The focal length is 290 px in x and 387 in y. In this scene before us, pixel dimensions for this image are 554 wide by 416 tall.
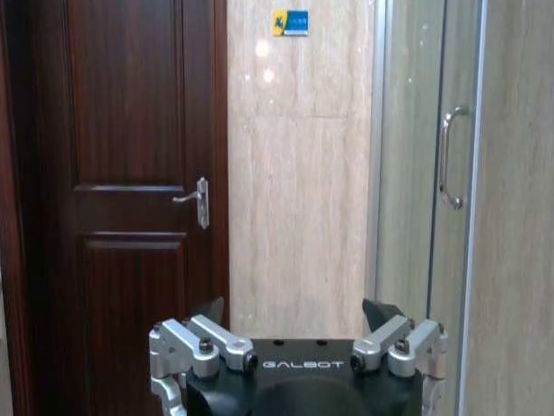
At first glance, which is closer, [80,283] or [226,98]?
[226,98]

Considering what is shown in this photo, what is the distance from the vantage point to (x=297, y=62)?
3.178ft

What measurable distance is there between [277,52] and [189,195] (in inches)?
19.52

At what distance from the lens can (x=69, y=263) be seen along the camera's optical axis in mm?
1113

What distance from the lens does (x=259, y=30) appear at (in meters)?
0.963

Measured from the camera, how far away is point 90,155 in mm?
1081

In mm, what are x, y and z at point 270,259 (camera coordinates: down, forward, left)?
(133, 1017, 20)

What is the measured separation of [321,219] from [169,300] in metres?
0.635

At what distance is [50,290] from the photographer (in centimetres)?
111.8

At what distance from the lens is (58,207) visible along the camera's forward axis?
1093mm

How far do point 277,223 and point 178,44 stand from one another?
0.596 m

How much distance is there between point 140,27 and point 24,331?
2.979ft

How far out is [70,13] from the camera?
1036mm

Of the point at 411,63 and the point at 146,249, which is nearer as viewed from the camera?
the point at 411,63

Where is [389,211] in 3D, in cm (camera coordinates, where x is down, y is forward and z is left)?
(0.8, 93.5, -36.4)

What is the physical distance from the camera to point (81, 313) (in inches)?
44.66

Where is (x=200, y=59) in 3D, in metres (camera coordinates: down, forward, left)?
(-0.399, 1.046, 0.272)

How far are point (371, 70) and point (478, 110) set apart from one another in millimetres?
482

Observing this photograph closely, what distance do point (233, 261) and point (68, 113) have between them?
0.730 meters

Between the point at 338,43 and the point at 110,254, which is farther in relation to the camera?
the point at 110,254

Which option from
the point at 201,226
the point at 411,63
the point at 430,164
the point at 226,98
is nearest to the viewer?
the point at 430,164

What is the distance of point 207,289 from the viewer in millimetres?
1120

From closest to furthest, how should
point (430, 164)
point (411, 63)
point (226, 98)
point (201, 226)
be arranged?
point (430, 164)
point (411, 63)
point (226, 98)
point (201, 226)
